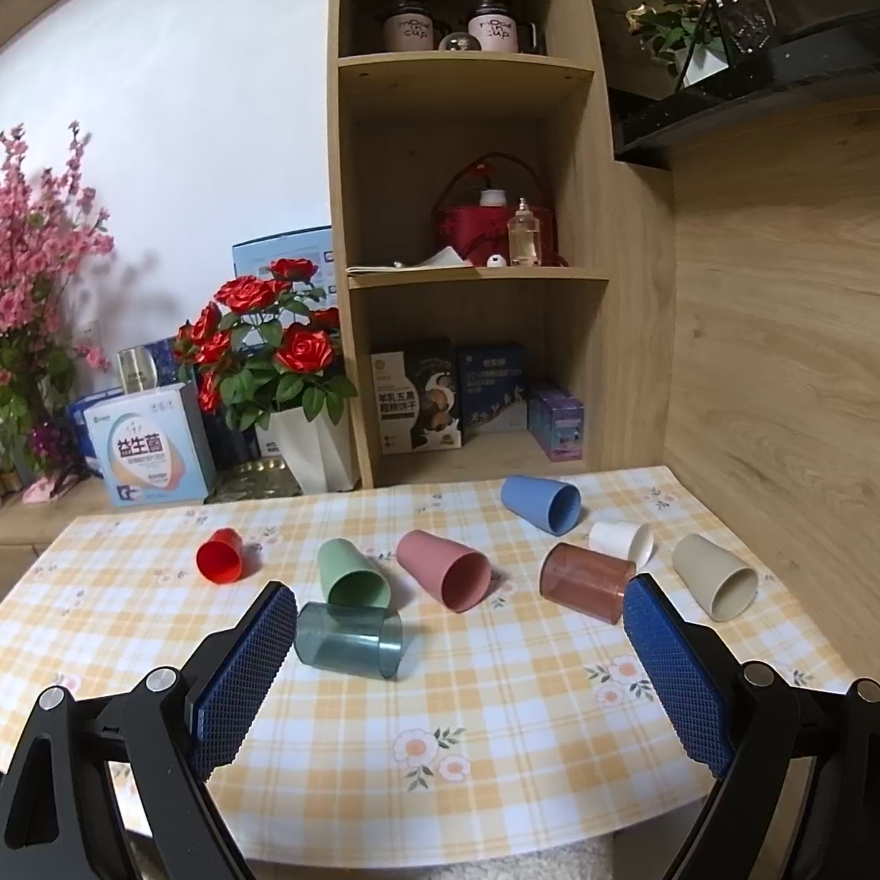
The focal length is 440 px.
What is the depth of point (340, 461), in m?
0.759
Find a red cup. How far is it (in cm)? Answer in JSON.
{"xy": [222, 555], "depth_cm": 55.0}
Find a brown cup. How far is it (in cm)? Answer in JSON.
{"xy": [584, 581], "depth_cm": 44.4}
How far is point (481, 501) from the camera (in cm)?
70.5
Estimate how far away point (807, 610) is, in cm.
39.8
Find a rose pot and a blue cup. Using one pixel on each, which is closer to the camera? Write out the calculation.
Rose pot: pixel (318, 448), depth ≈ 72.8 cm
Blue cup: pixel (548, 503), depth ≈ 57.7 cm
Compare the depths: 57.7 < 72.8
Closer: blue cup
